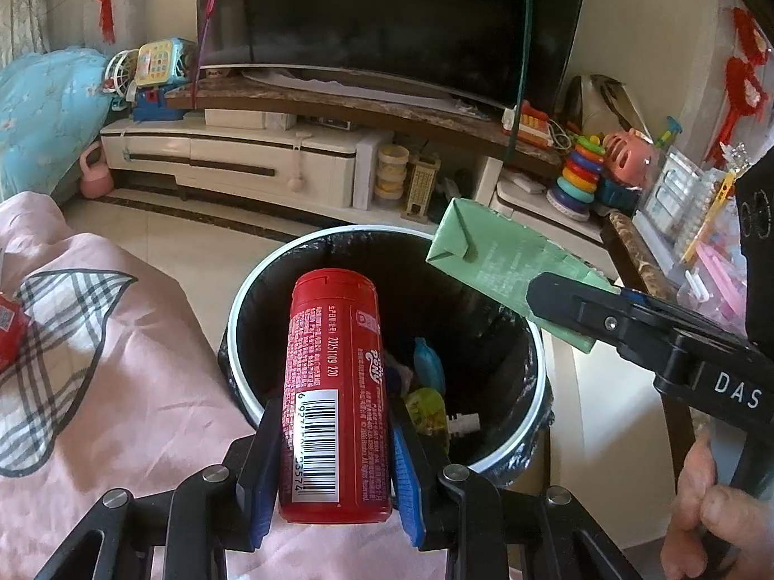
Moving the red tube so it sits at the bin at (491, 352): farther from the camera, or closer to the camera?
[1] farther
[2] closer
1
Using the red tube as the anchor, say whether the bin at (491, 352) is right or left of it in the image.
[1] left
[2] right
2
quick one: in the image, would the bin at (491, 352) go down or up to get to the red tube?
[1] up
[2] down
2
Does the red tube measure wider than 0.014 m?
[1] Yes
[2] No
1
